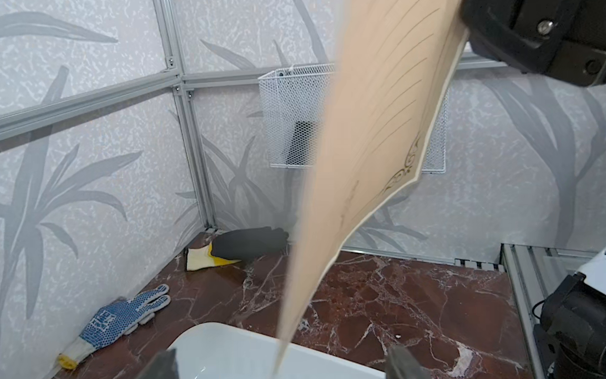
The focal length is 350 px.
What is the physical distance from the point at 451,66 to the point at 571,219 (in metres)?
0.687

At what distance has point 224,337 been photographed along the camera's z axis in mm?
537

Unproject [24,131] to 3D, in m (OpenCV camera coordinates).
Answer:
(-0.431, -0.084, 0.515)

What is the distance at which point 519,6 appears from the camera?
0.210 metres

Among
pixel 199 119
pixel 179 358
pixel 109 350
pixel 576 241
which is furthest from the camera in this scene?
pixel 199 119

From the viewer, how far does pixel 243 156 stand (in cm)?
91.1

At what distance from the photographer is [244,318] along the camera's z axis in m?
0.661

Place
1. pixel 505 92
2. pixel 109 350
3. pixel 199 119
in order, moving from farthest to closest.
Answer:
pixel 199 119 > pixel 505 92 > pixel 109 350

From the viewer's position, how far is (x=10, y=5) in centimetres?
51.2

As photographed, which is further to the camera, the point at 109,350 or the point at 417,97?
the point at 109,350

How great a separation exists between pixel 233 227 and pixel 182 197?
170 millimetres

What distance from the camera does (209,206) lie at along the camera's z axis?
1.002m

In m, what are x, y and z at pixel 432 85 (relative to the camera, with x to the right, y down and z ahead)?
(0.069, -0.053, 0.191)

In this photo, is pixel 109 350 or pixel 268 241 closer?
pixel 109 350

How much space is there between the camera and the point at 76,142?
0.636 m

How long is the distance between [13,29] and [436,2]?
2.145 feet

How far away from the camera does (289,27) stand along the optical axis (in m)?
0.738

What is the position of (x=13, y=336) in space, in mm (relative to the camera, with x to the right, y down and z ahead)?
(-469, 222, 556)

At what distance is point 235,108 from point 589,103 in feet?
2.302

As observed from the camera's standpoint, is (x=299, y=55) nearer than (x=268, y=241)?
Yes

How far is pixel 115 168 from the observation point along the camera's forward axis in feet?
2.374

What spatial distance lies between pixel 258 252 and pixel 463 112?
1.661ft

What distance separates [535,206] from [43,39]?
95.3 centimetres
